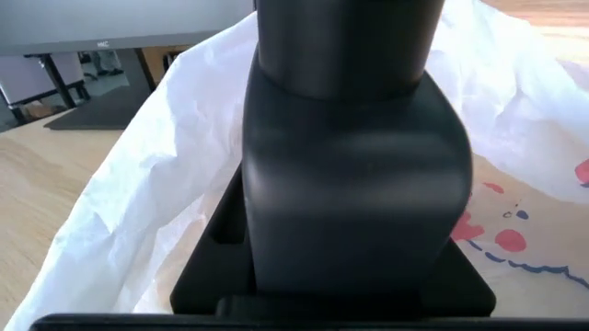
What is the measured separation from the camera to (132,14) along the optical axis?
42.1 cm

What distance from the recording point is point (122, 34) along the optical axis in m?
0.44

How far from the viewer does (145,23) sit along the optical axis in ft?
1.37

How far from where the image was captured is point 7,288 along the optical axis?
0.23 meters

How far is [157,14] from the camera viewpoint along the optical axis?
407 mm

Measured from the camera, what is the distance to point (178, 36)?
0.41 m

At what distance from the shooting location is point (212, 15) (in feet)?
1.25
